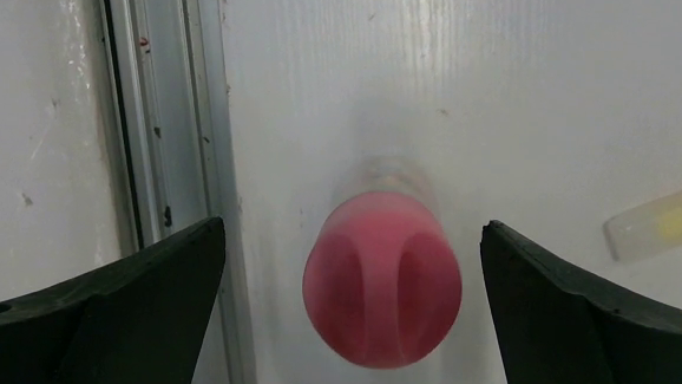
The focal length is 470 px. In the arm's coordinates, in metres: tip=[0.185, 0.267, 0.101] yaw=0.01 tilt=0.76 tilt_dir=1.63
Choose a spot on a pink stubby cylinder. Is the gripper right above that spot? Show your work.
Pink stubby cylinder: pixel (380, 274)
Spot straight below the gripper: (350, 229)
Error right in the image: about 0.011 m
Error up in the image: about 0.000 m
Image right, in the arm's axes = (cos(yaw), sin(yaw)) = (cos(0.01), sin(0.01)) = (1.000, 0.010)
Image up, in the arm's axes = (-sin(yaw), cos(yaw)) = (-0.010, 1.000)
Move = error right * image right + error up * image up = 0.011 * (1.000, 0.010) + 0.000 * (-0.010, 1.000) = (0.011, 0.000) m
New position = tip + move = (0.185, 0.267) + (0.011, 0.000) = (0.196, 0.267) m
Distance to move = sqrt(0.011^2 + 0.000^2) = 0.011 m
Lined up (within 0.02 m)? 0.011 < 0.02, so yes
